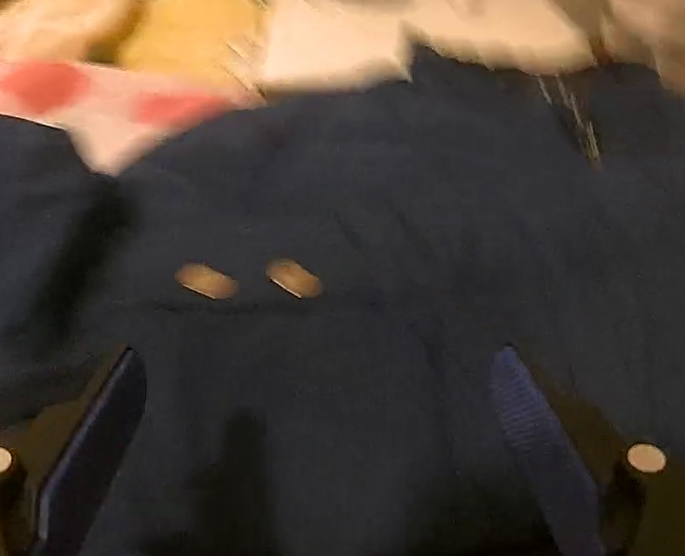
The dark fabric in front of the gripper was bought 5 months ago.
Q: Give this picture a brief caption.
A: Open gripper facing dark fabric
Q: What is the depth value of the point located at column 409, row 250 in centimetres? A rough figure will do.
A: 24 centimetres
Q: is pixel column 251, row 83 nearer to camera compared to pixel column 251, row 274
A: no
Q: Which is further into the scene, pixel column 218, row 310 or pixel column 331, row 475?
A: pixel column 218, row 310
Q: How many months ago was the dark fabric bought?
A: 5 months ago
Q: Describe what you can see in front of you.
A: A large piece of dark navy fabric fills most of the view, with two small tan oval shapes side by side on it. Behind it are blurry light-coloured areas, including something yellow and something white with red spots. Your two gripper fingers reach in from the lower left and lower right.
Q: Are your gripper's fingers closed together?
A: No, the two fingers are spread apart.
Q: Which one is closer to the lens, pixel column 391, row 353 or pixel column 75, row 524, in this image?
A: pixel column 75, row 524
